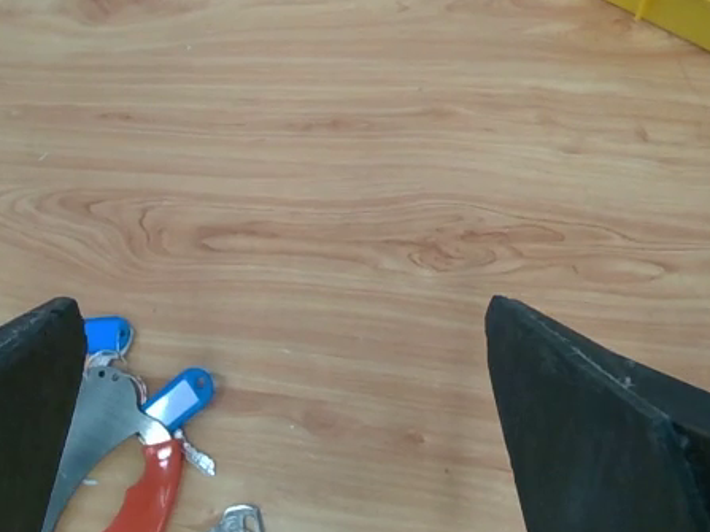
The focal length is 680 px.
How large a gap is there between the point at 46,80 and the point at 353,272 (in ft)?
0.89

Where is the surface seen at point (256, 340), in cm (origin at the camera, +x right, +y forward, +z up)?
(-5.6, 38.0, -4.1)

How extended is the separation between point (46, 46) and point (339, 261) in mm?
284

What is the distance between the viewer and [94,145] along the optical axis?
0.44 m

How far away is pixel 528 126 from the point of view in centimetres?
40.6

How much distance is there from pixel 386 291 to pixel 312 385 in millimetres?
65

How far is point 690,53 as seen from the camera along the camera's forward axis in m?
0.41

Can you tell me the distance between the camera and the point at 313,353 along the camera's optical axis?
374 millimetres

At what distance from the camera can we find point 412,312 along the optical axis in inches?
14.79

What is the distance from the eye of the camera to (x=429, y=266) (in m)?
0.38

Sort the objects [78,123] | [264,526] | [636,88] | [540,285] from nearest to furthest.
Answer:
[264,526] < [540,285] < [636,88] < [78,123]

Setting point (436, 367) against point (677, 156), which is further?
point (677, 156)

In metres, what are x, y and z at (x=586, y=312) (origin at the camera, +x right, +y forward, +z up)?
(0.118, 0.365, -0.023)

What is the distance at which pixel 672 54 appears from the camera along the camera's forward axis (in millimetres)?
412

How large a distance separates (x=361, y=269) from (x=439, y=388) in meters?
0.08

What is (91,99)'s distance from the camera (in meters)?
0.45

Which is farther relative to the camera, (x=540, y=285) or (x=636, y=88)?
(x=636, y=88)

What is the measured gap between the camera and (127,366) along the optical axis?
0.38m

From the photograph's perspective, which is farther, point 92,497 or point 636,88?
point 636,88

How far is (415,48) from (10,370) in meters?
0.38

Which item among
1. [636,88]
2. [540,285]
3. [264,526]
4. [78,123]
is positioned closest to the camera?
[264,526]

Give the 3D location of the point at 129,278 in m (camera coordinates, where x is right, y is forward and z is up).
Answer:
(-0.137, 0.402, -0.008)

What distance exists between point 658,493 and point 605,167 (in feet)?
1.10
